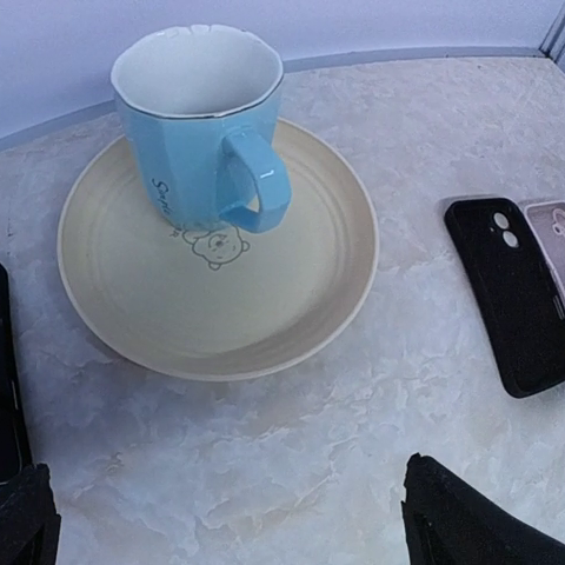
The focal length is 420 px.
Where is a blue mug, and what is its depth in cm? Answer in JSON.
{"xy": [197, 87], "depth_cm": 21.1}
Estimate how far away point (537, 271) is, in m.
0.257
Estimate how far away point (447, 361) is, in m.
0.236
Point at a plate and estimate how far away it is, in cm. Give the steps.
Pixel: (226, 305)
Opposite edges: (60, 272), (376, 237)
Span in the image = sqrt((376 - 60)^2 + (272 - 237)^2) = 318 px
Actual span: about 19.1 cm
Depth = focal length * actual span / span in the image = 420 * 19.1 / 318 = 25.2 cm
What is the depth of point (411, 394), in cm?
22.7
